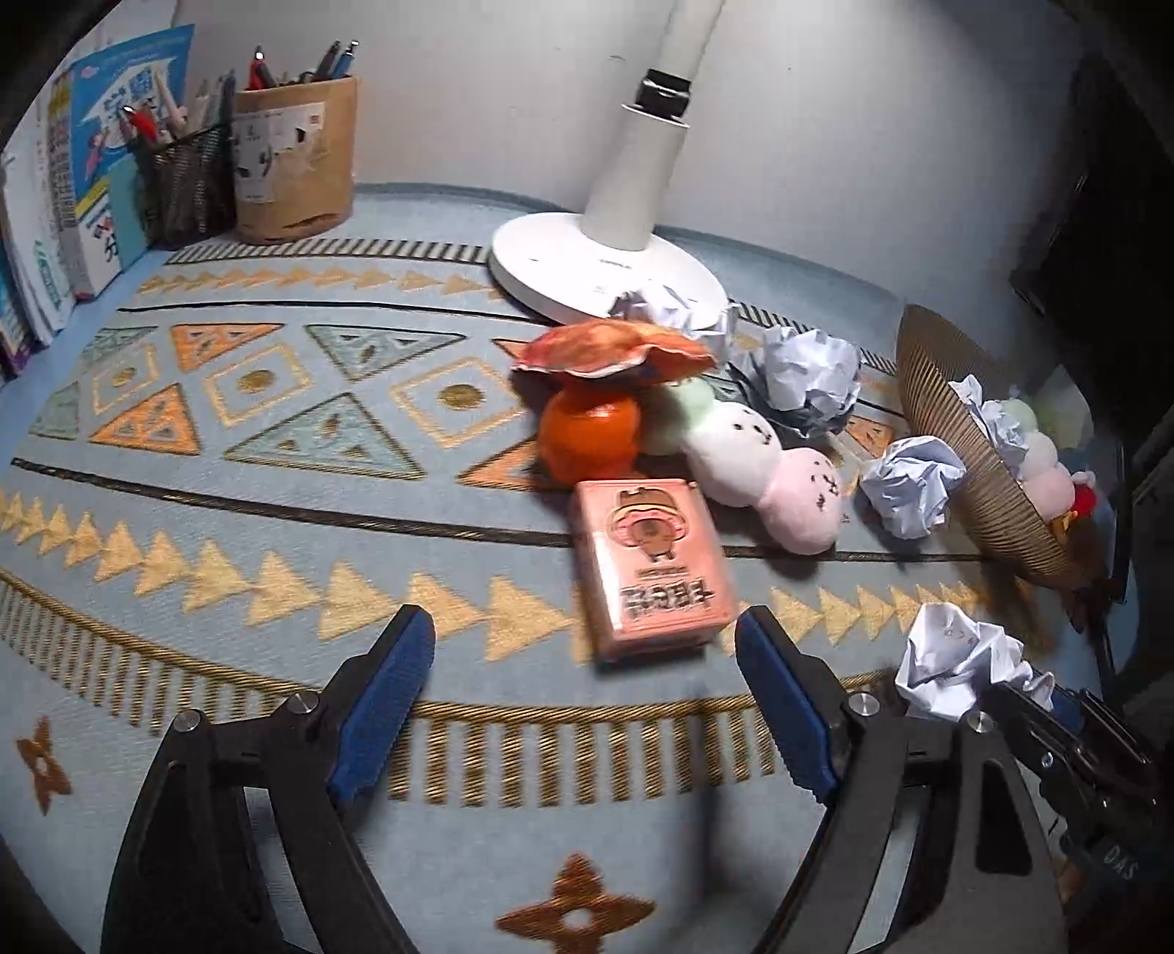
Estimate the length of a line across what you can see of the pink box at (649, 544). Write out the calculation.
Real size ≈ 5.8 cm
Edge pixels: (638, 478), (668, 649)
Size in pixels = √((668 − 638)² + (649 − 478)²) = 174 px
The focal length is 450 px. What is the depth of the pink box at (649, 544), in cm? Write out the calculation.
Distance = focal length × real size / size in pixels = 450 × 5.8 / 174 = 15.0 cm
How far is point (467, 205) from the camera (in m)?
0.302
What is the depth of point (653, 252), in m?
0.290
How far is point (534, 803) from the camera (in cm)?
10.5
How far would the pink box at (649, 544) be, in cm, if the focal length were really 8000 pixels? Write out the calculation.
Distance = focal length × real size / size in pixels = 8000 × 5.8 / 174 = 266.7 cm
